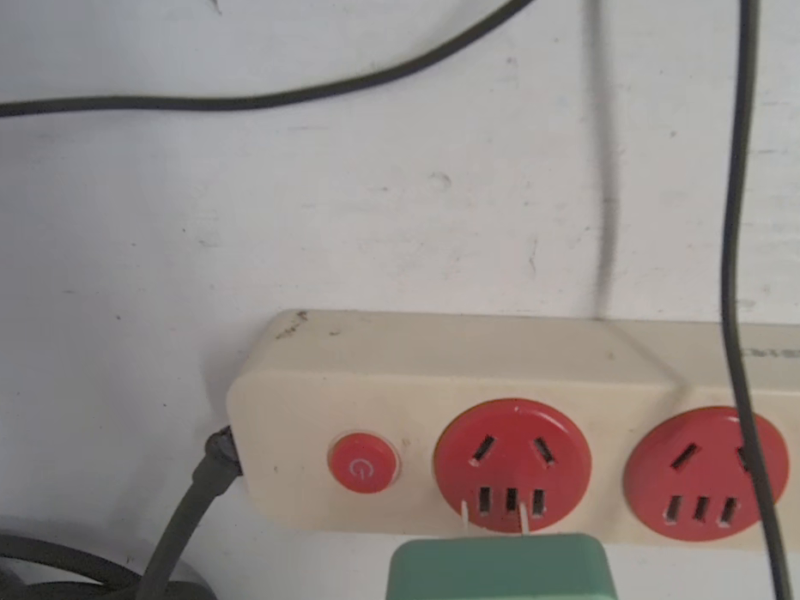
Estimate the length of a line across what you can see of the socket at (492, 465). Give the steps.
Physical span ~ 3.6 cm
Endpoints: (433, 465), (590, 465)
Span in pixels = 590 - 433 = 157 px
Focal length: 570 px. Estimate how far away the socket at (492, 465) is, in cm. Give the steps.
Depth = focal length * physical span / span in pixels = 570 * 3.6 / 157 = 13.1 cm
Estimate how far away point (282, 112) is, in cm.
12.8
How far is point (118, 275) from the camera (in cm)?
15.2
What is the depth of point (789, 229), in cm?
13.3
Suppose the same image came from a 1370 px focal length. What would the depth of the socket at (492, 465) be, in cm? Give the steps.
Depth = focal length * physical span / span in pixels = 1370 * 3.6 / 157 = 31.4 cm
